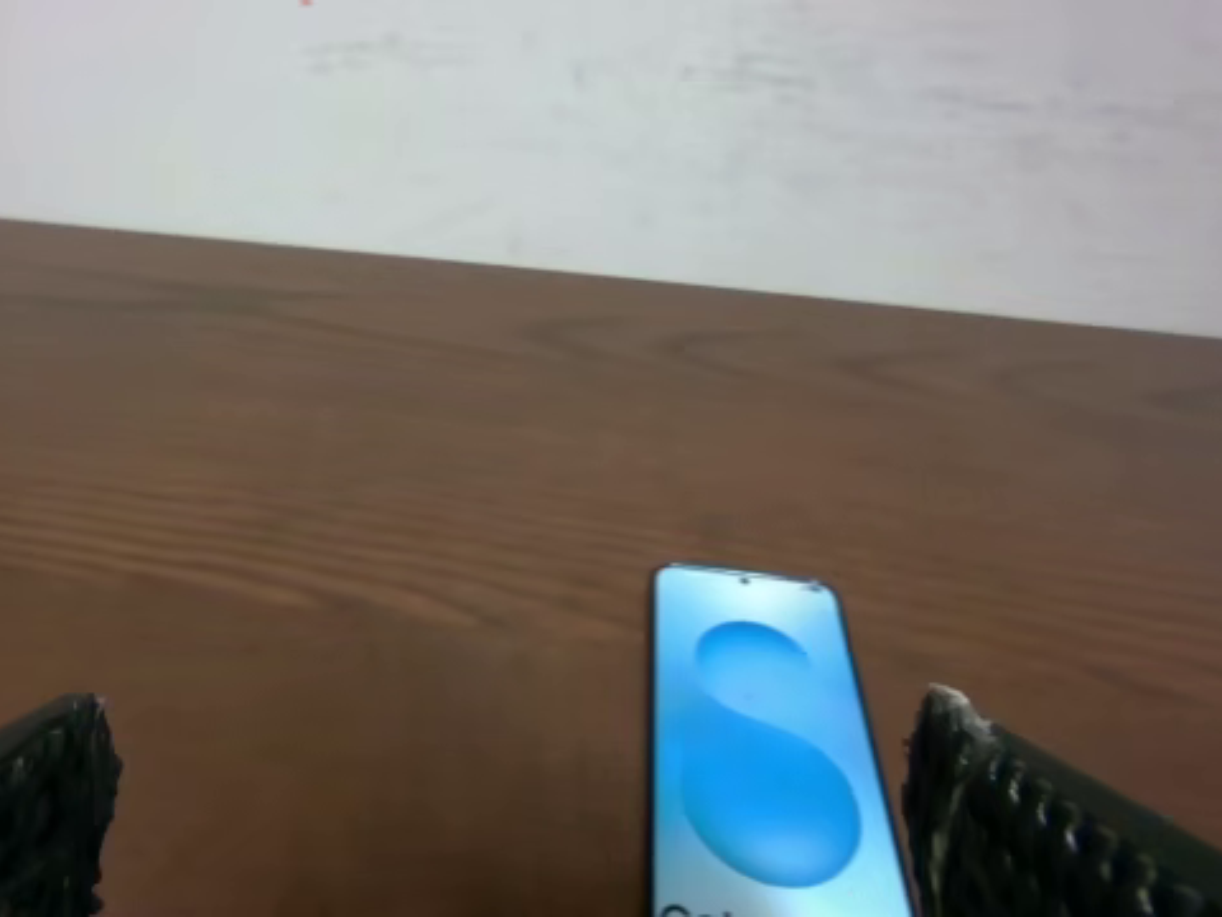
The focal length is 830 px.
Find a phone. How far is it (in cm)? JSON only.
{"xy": [772, 829], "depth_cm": 24.4}
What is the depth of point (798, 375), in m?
0.49
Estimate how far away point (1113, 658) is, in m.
0.32
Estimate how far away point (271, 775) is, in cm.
25.8
